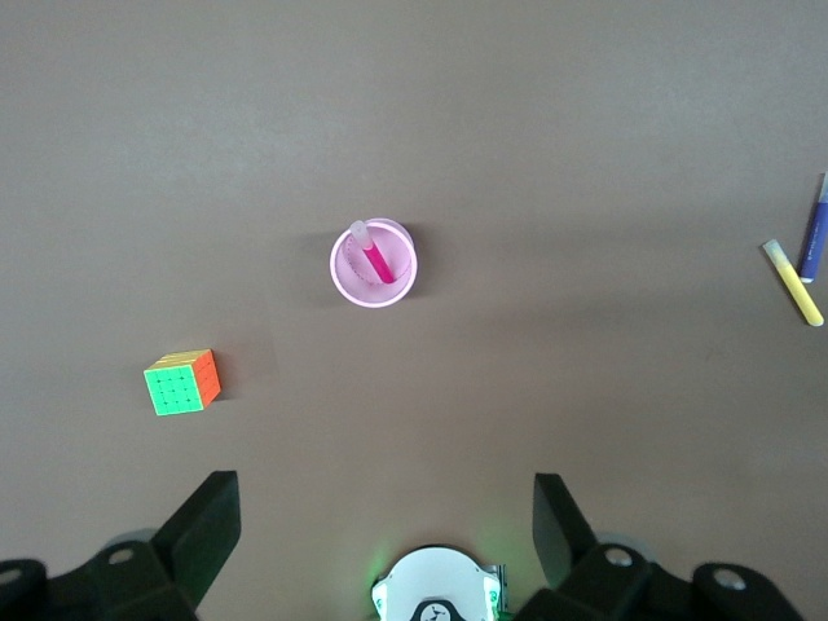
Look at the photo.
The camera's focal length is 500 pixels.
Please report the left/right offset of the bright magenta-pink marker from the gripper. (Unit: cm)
4.7cm left
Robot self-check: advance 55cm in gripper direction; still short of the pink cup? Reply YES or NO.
NO
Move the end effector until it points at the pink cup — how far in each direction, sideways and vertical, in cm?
6.4cm left / 7.0cm up
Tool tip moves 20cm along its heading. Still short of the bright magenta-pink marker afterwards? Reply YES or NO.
YES
